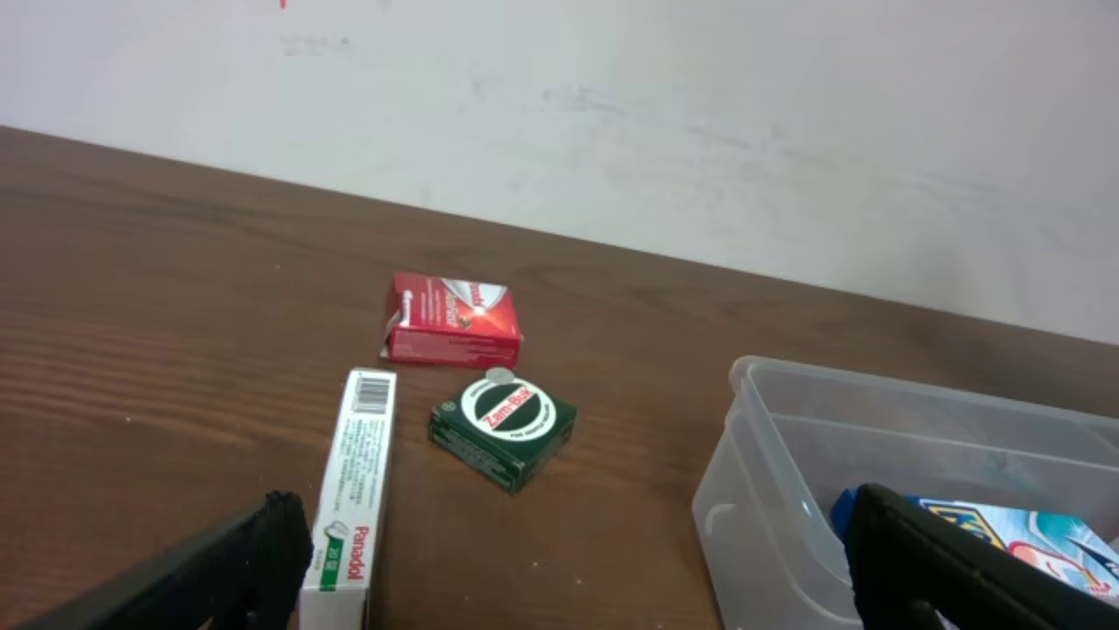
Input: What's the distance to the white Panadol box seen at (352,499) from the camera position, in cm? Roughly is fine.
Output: Its depth is about 23 centimeters.
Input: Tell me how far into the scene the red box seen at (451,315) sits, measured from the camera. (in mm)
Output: That's 387 millimeters.
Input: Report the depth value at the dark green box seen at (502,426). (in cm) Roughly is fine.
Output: Depth: 32 centimeters.
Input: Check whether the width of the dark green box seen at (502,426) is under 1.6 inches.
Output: no
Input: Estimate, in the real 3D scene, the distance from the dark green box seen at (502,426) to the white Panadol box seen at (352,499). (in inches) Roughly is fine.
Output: Just about 4 inches.
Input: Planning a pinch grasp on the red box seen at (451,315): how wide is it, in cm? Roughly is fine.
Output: Maybe 9 centimeters.
